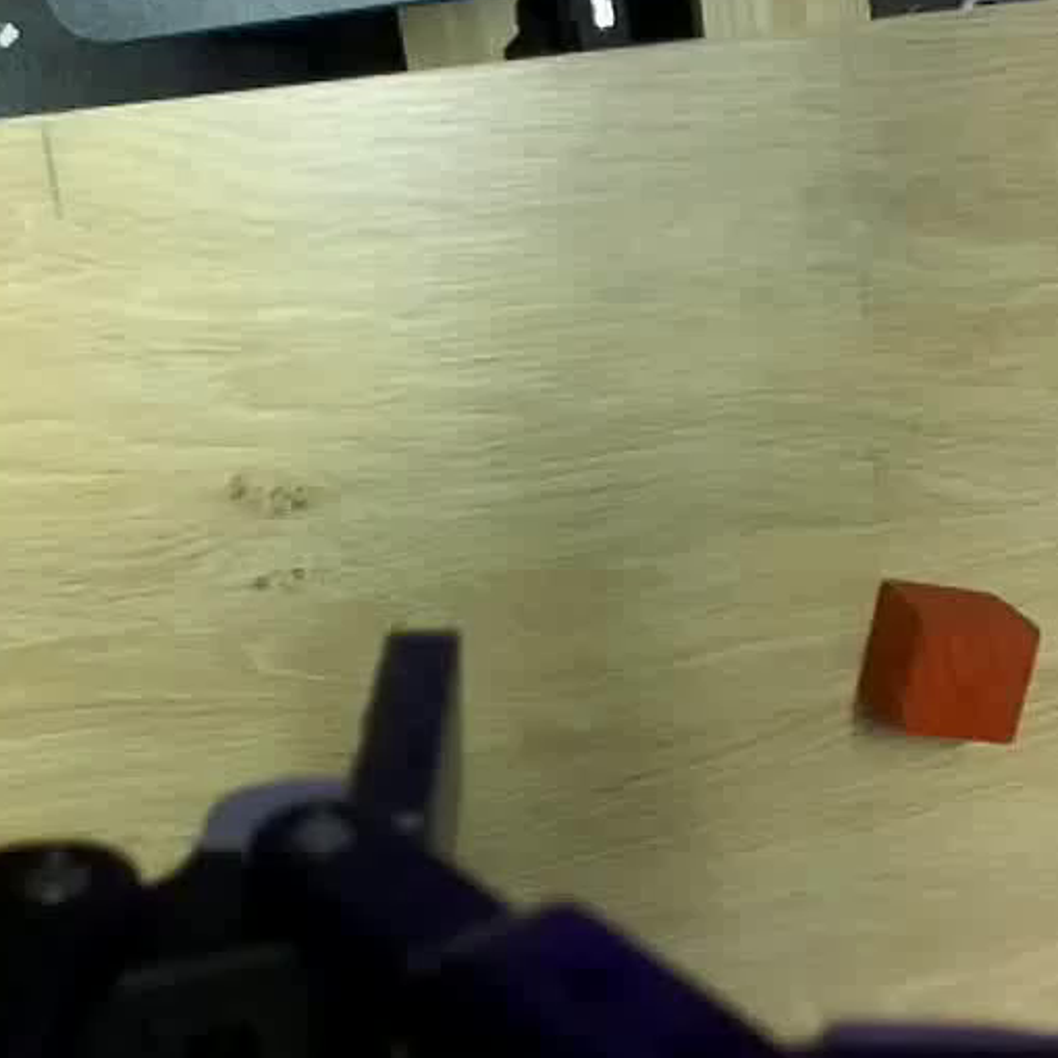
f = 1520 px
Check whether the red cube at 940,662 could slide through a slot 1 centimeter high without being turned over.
No
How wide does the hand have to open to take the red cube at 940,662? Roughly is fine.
5 centimeters
